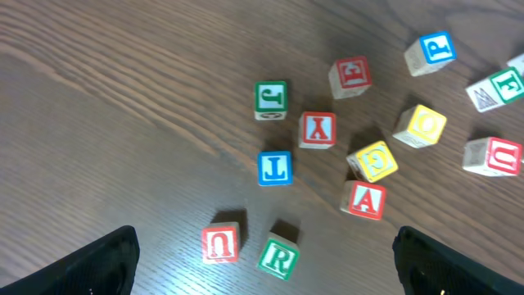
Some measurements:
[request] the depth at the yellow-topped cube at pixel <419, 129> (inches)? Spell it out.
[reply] ten inches
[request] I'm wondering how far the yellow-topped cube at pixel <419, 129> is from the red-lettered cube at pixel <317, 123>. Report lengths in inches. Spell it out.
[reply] four inches
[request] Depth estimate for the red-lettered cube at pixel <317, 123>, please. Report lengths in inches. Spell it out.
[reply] ten inches
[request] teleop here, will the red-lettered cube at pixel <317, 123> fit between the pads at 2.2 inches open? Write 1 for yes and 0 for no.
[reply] 1
